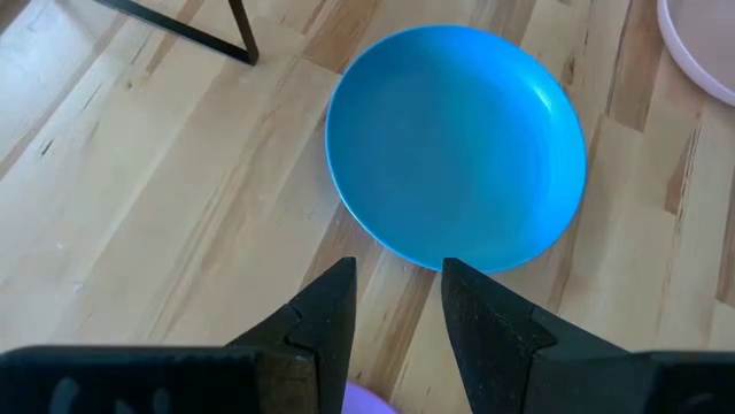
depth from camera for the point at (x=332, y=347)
The estimated depth of the point at (x=332, y=347) from the camera is 6.8 cm.
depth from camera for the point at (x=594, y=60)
The estimated depth of the point at (x=594, y=60) from the camera is 34.8 cm.
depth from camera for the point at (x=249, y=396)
The estimated depth of the point at (x=249, y=396) from the camera is 3.6 cm.
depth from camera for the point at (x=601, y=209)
The estimated depth of the point at (x=601, y=209) from the camera is 30.9 cm.
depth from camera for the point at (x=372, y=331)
The estimated depth of the point at (x=372, y=331) from the camera is 26.3 cm.
